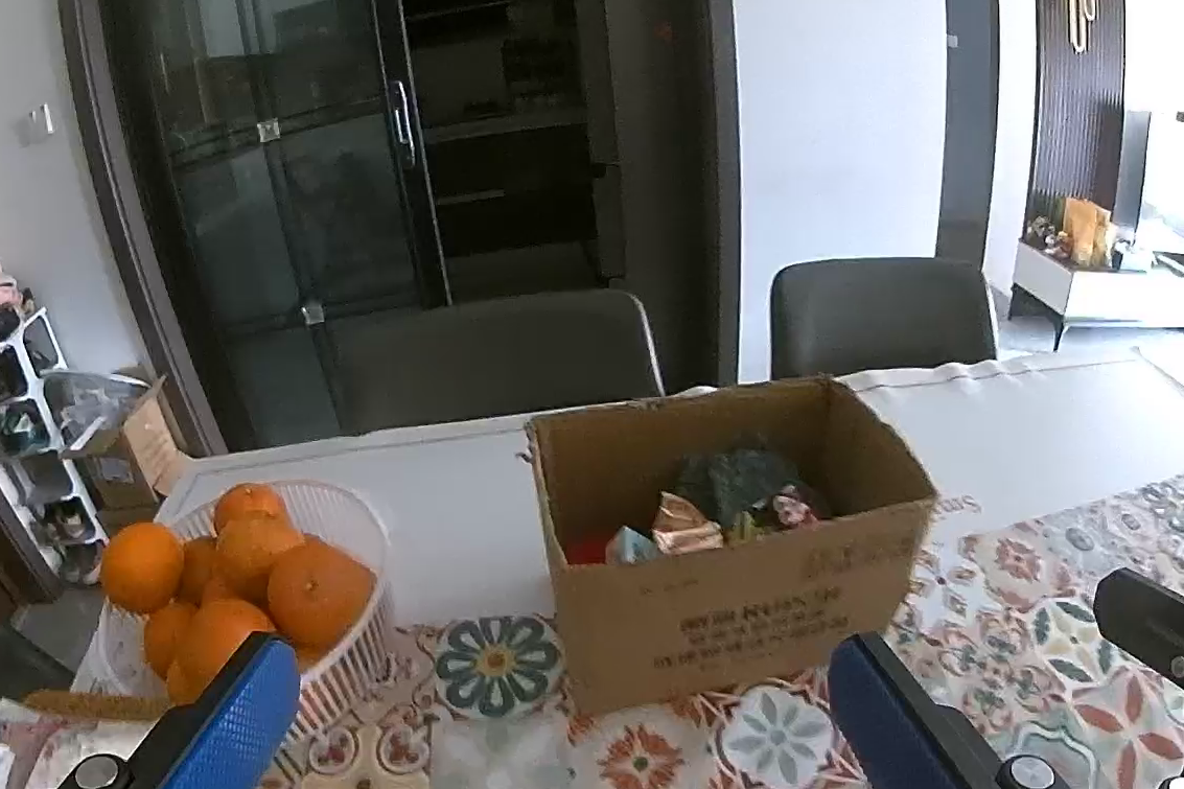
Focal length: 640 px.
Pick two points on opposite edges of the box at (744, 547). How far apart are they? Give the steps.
True size ≈ 20.3 cm
Edge pixels: (720, 390), (765, 675)
Size in pixels = √((765 − 720)² + (675 − 390)²) = 289 px
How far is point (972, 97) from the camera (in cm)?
234.2
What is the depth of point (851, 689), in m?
0.099
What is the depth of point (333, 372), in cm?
170.8
